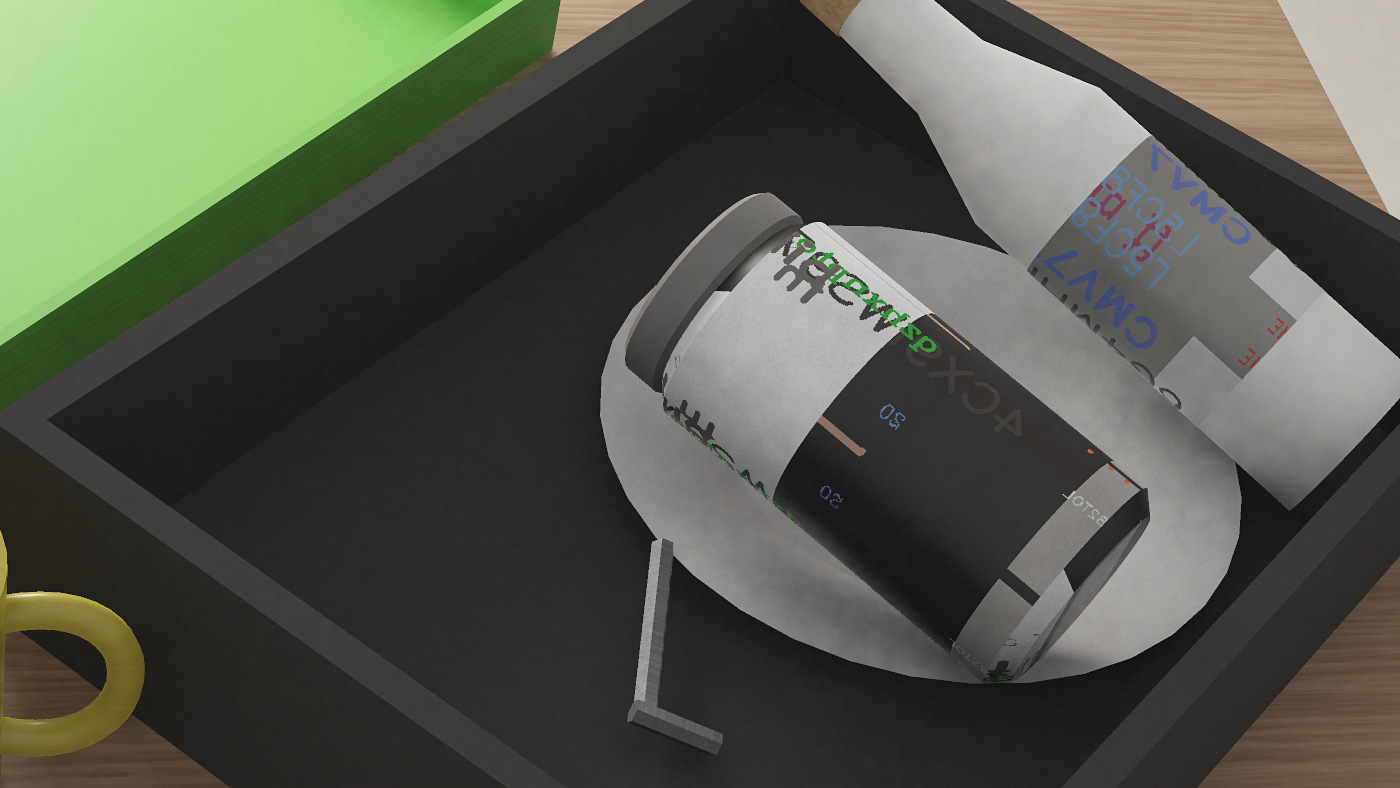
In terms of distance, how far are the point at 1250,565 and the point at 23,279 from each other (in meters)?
0.406

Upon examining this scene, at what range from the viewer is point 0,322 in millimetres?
983

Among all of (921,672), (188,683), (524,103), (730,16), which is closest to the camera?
(188,683)

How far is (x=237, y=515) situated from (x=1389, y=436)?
0.351 meters

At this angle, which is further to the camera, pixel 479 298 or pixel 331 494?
pixel 479 298

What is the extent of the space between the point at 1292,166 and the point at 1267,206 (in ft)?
0.052

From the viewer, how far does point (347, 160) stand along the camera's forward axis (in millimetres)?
1054

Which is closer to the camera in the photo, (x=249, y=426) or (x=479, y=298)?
(x=249, y=426)

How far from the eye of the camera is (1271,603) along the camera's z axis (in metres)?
0.884

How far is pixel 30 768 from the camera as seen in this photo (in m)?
0.859

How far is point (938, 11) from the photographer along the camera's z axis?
40.02 inches

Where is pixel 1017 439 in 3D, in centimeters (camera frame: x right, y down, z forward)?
(9.1, 1.3, 88.5)

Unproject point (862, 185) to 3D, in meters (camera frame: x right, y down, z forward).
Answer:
(0.058, -0.075, 1.112)

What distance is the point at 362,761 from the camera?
2.691 ft

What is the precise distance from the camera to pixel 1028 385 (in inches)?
40.98

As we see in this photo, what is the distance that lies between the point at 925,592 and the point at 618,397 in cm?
14.4

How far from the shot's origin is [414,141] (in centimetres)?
108.9
